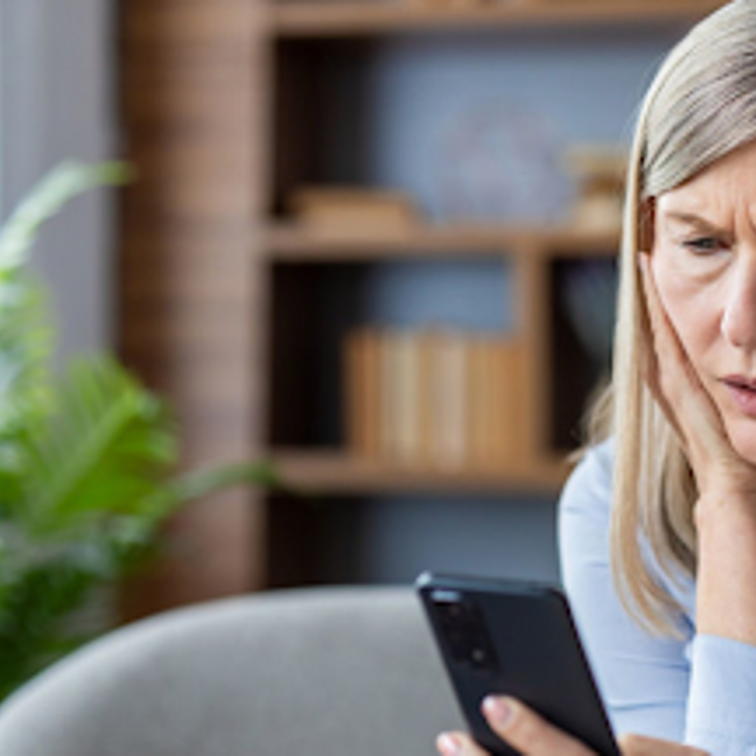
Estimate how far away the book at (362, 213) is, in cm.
328.9
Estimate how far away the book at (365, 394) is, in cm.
331.2
